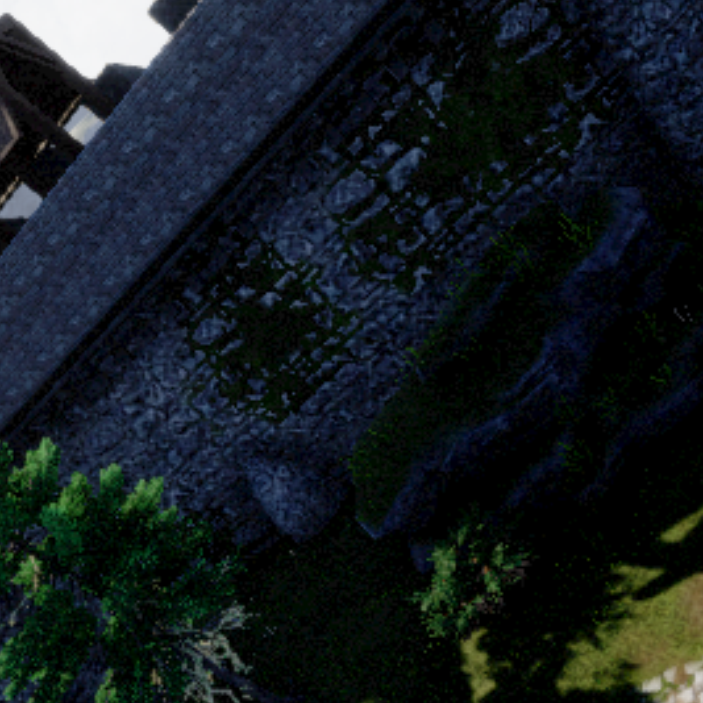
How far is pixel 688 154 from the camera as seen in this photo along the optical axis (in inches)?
659

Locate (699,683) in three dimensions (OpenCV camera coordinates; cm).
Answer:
(453, 430, 1041)

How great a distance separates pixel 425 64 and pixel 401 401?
274 inches

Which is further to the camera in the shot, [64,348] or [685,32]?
[64,348]

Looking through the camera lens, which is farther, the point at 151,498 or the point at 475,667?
the point at 151,498

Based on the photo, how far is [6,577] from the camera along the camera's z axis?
1488 centimetres

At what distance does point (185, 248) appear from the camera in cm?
1974

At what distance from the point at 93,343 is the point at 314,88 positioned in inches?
338

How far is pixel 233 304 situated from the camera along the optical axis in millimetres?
20913

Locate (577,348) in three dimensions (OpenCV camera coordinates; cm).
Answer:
(409, -4, 1478)

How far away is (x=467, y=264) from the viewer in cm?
1975

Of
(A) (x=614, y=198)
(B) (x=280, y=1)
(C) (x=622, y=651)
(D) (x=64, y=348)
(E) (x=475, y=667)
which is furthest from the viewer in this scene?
(D) (x=64, y=348)

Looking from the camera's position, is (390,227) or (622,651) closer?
(622,651)

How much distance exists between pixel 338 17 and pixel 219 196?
15.2ft

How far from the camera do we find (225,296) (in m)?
20.8

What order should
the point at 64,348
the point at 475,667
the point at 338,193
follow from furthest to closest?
the point at 64,348 > the point at 338,193 > the point at 475,667

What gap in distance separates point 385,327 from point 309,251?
8.81 ft

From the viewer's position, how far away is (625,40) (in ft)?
53.1

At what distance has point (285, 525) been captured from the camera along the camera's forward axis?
2323cm

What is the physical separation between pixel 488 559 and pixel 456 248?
8050 millimetres

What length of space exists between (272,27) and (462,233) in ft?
19.5

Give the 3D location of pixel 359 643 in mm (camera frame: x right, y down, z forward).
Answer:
(221, 6107, 17336)

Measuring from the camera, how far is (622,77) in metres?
17.2
